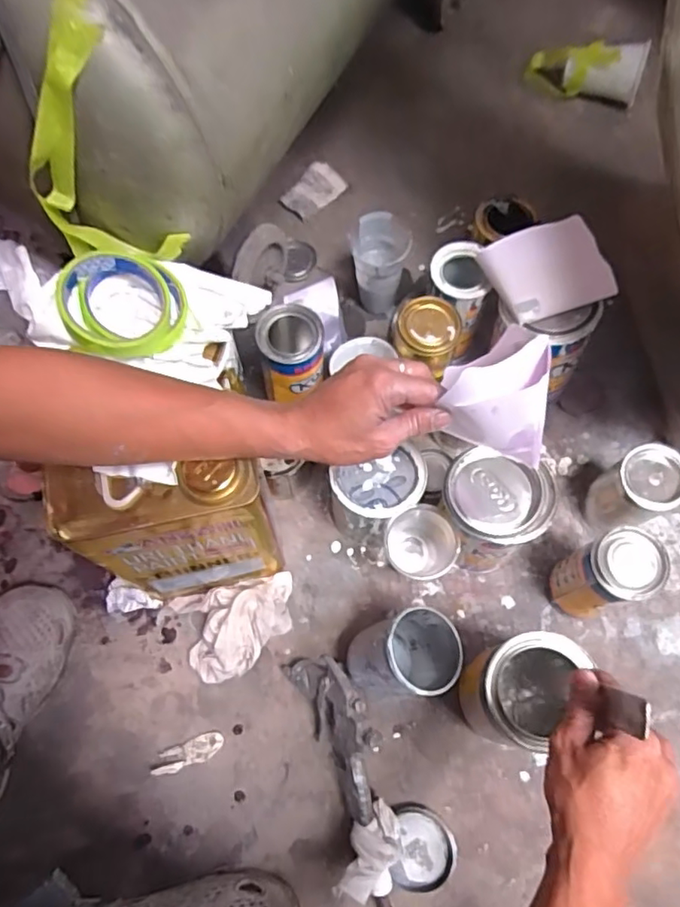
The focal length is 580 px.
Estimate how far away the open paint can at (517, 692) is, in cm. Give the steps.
Edge pixels: (548, 631), (490, 740)
Physical size ≈ 12.4 cm
Size in the image = √((548 - 490)² + (740 - 631)²) = 123 px
Depth = focal length · physical size / size in the image = 580 · 12.4 / 123 = 58.5 cm
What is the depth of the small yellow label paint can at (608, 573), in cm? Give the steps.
Edge pixels: (548, 590), (668, 553)
Physical size ≈ 13.4 cm
Size in the image = √((668 - 548)² + (590 - 553)²) = 126 px
Depth = focal length · physical size / size in the image = 580 · 13.4 / 126 = 61.7 cm
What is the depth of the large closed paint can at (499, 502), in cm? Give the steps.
Edge pixels: (481, 447), (481, 572)
Physical size ≈ 13.7 cm
Size in the image = 572 - 447 = 125 px
Depth = focal length · physical size / size in the image = 580 · 13.7 / 125 = 63.6 cm
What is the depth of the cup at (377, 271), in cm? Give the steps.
Edge pixels: (391, 213), (364, 309)
Physical size ≈ 12.9 cm
Size in the image = √((391 - 364)² + (309 - 213)²) = 100 px
Depth = focal length · physical size / size in the image = 580 · 12.9 / 100 = 74.8 cm
